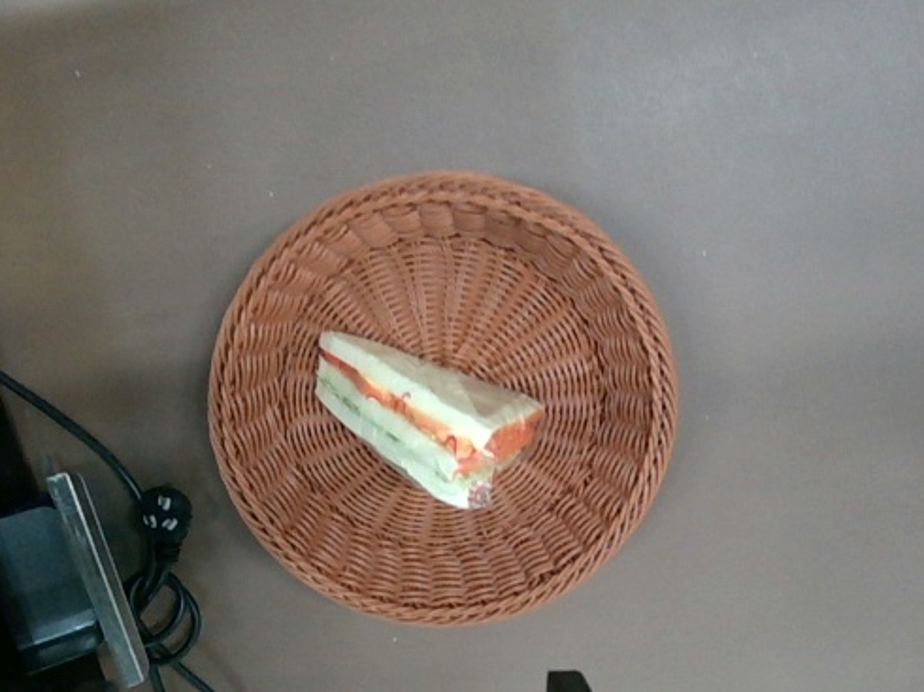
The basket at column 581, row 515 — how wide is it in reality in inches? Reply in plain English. Probably around 11.5 inches.
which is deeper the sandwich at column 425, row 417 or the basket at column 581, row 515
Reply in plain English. I'd go with the basket.
